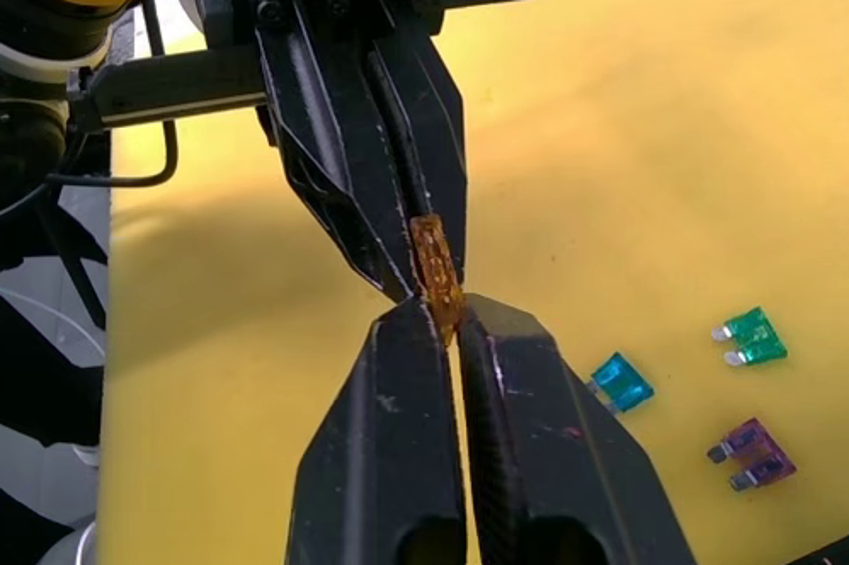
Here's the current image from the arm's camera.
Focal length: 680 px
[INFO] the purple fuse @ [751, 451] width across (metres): 0.017
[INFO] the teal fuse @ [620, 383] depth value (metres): 0.220
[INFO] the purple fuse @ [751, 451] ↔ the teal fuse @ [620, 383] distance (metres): 0.041
